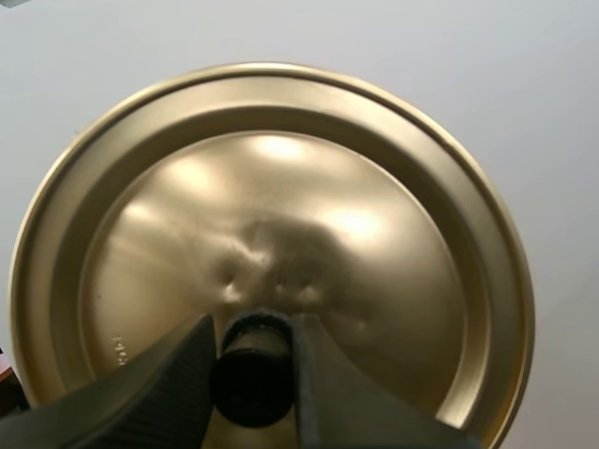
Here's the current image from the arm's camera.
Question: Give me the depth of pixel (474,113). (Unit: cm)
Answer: Estimated at 45.9 centimeters.

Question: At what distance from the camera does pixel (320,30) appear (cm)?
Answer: Its depth is about 44.8 centimeters.

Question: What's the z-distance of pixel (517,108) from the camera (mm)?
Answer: The depth is 456 millimeters.

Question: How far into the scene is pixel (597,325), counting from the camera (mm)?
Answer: Roughly 510 millimeters from the viewpoint.

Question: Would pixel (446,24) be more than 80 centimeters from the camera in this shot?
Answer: no

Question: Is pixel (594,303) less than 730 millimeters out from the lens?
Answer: yes

